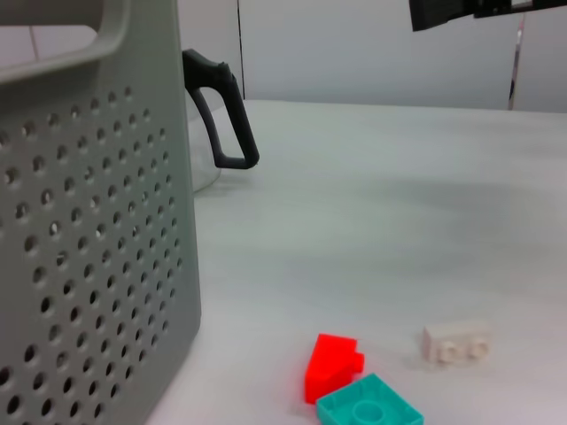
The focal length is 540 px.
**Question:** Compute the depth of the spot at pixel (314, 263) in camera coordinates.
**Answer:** roughly 36.3 centimetres

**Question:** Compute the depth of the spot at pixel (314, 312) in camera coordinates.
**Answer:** roughly 31.0 centimetres

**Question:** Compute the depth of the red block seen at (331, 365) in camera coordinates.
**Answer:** roughly 24.7 centimetres

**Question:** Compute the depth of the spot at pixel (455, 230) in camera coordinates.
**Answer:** roughly 40.0 centimetres

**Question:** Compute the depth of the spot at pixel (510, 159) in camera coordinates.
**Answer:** roughly 53.7 centimetres

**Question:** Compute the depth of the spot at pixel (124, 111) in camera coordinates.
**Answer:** roughly 19.3 centimetres

